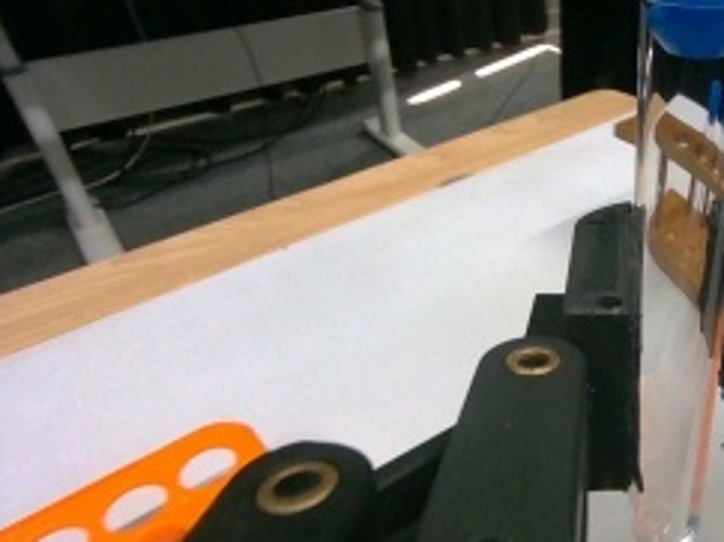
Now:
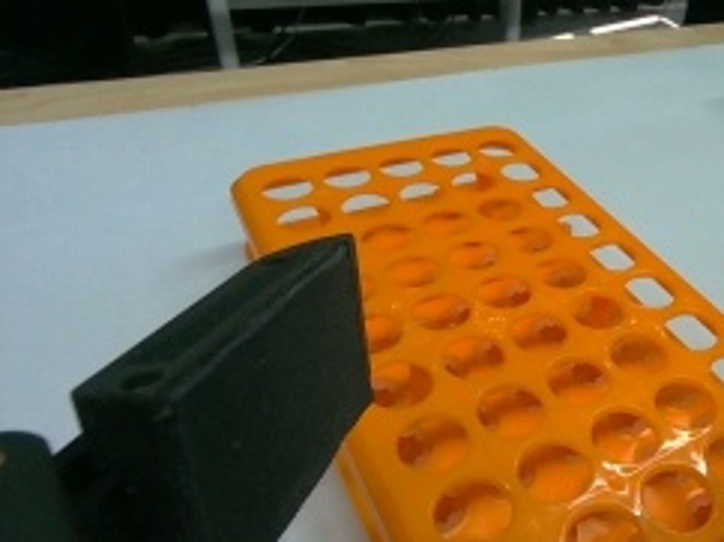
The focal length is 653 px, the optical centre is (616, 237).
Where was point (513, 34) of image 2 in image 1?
[389, 97]
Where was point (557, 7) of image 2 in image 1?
[437, 54]
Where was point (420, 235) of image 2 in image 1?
out of view
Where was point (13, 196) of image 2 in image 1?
out of view
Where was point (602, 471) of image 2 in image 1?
out of view
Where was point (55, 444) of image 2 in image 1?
out of view
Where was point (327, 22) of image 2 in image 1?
[187, 116]
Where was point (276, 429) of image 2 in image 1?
on the gripper
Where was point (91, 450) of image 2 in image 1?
on the gripper
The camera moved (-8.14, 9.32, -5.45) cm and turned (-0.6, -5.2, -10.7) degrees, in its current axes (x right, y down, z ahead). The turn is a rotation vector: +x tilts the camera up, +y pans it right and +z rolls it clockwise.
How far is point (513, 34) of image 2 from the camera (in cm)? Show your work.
In image 1: (389, 97)
Lens distortion: small
With the camera's turn undone = (389, 97) rotated by (0.6, 5.2, 10.7) degrees = (482, 60)
Shift in x = 482 - 513 = -31 px
Pixels from centre = 482 - 616 = -134 px
Depth = (focal length · move right - pixels from centre · move ahead) / shift = (653 · (-8.14) - (-134) · (-5.45)) / (-31) = (-5315.42 - 730.3) / (-31) = -6045.72 / (-31) = 195.0 cm
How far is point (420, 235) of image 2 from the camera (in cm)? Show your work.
In image 1: out of view, so can't triangulate
Estimated depth ≈ 23.7 cm
